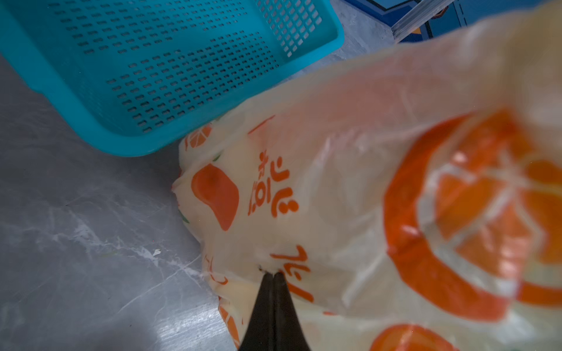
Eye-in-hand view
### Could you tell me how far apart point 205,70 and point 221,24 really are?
Roughly 3.6 inches in a straight line.

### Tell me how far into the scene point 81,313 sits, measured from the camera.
7.2 inches from the camera.

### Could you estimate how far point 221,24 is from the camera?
Close to 12.5 inches.

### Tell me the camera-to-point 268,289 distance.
It's roughly 3.2 inches from the lens.

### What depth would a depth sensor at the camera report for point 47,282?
That's 6.9 inches.

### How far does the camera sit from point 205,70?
Somewhere near 11.3 inches.

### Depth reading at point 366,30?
22.7 inches, roughly.

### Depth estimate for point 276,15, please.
The depth is 13.4 inches.

